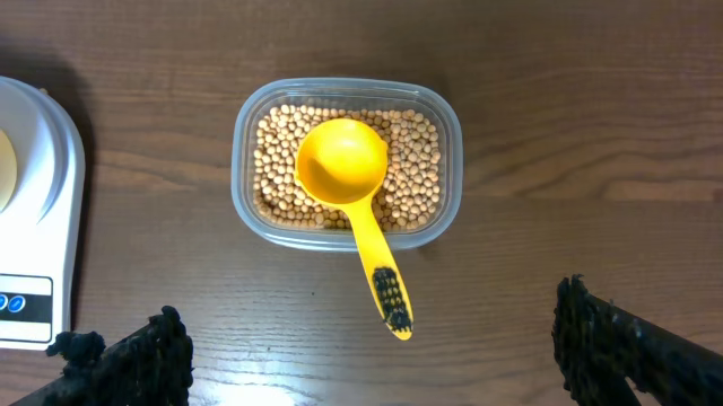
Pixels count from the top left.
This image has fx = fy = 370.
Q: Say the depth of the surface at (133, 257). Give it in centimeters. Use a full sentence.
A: Along the camera's viewing axis, the surface at (133, 257) is 32.0 centimeters out.
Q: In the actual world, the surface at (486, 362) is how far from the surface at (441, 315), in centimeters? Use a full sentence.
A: The straight-line distance between the surface at (486, 362) and the surface at (441, 315) is 5.8 centimeters.
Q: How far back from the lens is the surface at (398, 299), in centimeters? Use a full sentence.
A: The surface at (398, 299) sits 24.0 centimeters from the camera.
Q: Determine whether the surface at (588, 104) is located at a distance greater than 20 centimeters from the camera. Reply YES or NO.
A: YES
